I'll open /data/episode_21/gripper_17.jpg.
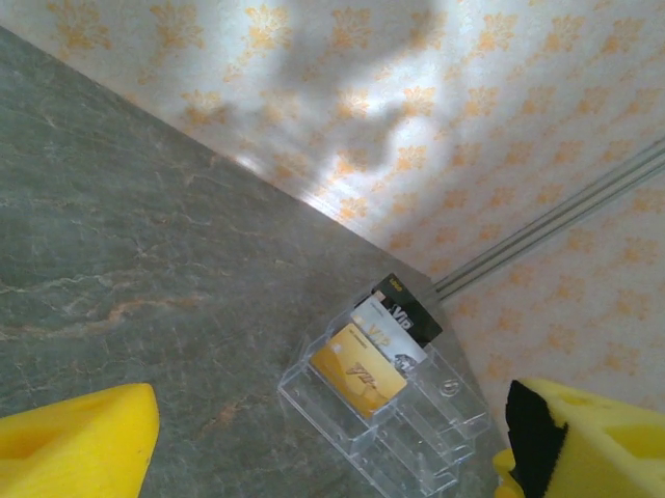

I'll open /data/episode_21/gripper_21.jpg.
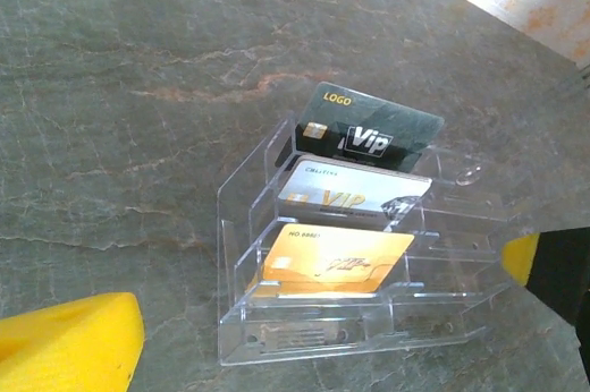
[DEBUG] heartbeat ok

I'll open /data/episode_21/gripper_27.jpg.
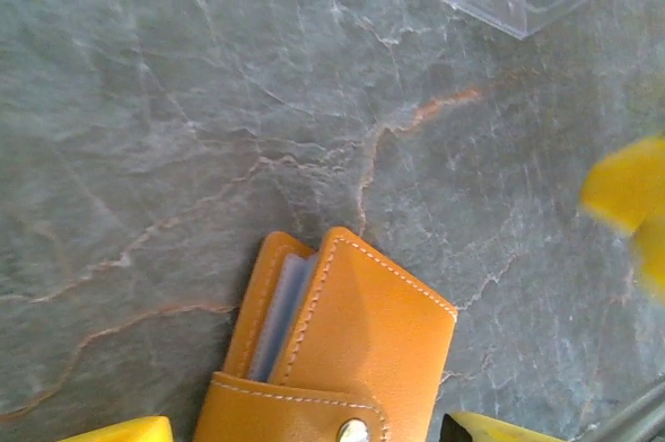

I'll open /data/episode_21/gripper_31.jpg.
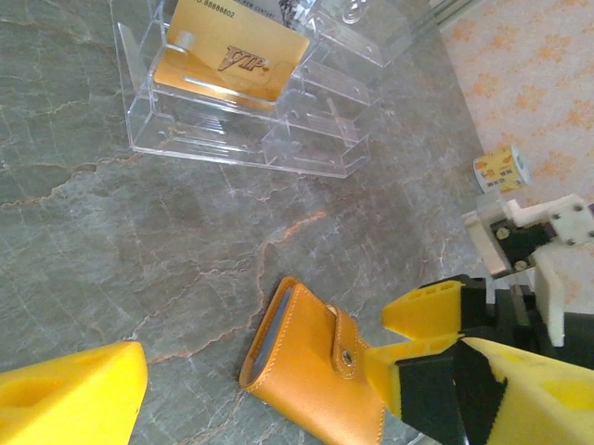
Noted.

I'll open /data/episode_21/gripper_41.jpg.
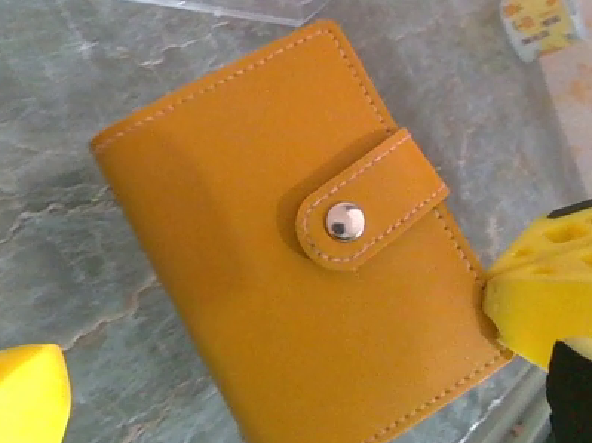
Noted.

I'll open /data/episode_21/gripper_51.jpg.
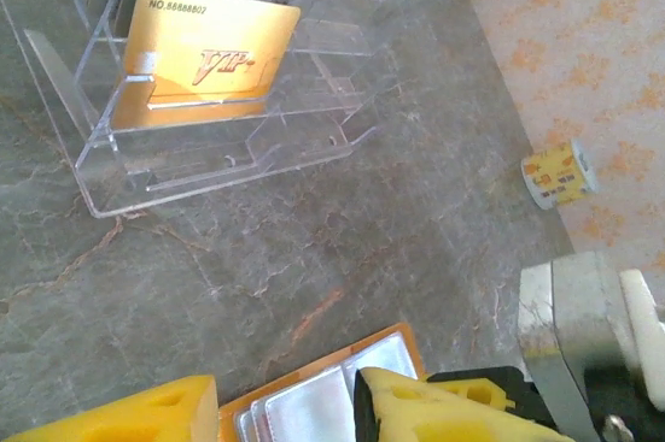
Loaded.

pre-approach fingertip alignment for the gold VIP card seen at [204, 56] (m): left by 0.03 and up by 0.05
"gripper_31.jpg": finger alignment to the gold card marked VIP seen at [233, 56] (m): left by 0.04 and up by 0.07
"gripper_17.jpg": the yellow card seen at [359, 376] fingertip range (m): 0.31
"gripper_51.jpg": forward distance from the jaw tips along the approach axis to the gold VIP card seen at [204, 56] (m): 0.12
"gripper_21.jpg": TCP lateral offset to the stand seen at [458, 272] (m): right by 0.09
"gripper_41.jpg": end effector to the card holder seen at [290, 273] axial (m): 0.05
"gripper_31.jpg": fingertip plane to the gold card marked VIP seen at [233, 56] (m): 0.16
